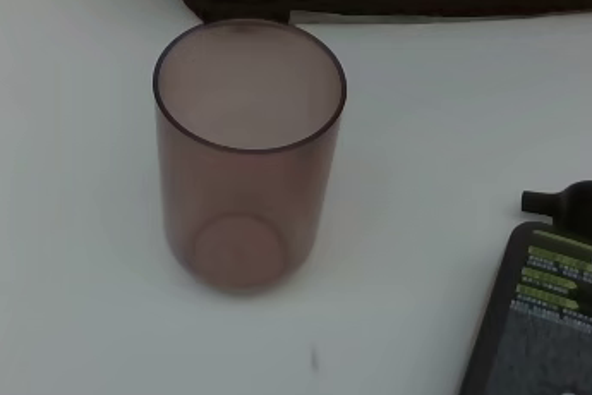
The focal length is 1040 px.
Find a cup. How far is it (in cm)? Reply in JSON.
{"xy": [247, 153], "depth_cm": 35.4}
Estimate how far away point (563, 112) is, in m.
0.507
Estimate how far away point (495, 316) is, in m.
0.399
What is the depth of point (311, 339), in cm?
42.8
